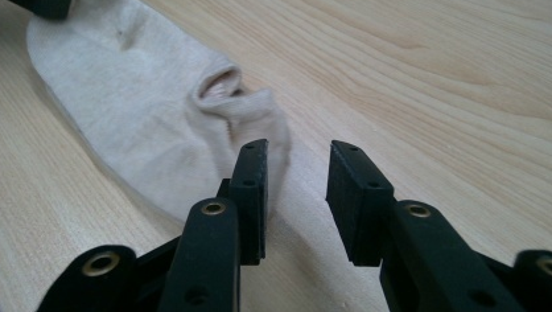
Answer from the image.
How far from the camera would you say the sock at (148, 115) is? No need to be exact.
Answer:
144 mm.
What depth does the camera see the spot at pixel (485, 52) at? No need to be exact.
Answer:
199 mm.
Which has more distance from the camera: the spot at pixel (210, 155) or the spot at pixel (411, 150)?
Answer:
The spot at pixel (411, 150).
